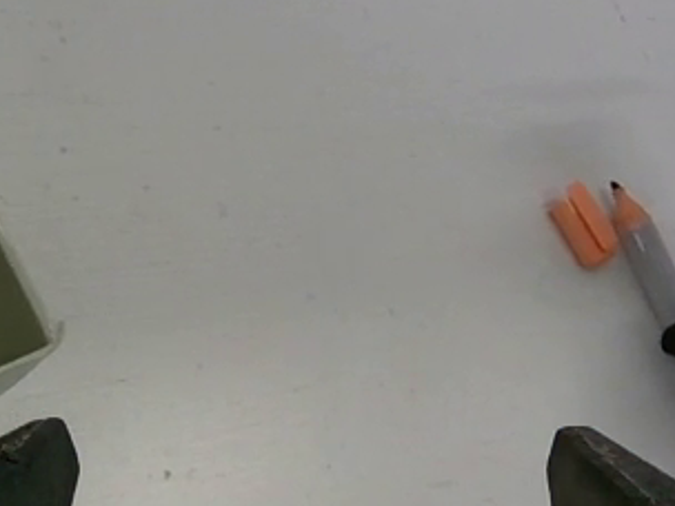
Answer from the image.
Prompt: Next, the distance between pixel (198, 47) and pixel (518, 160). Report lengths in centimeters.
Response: approx. 18.5 centimeters

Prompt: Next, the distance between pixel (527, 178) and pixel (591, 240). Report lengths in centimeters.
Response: approx. 4.9 centimeters

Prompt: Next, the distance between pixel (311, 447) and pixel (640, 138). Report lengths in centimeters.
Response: approx. 31.7 centimeters

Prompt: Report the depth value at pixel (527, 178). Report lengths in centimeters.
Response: approx. 48.4 centimeters

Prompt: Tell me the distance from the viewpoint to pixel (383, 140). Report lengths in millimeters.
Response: approx. 444 millimeters

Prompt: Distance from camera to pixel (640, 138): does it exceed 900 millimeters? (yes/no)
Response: no

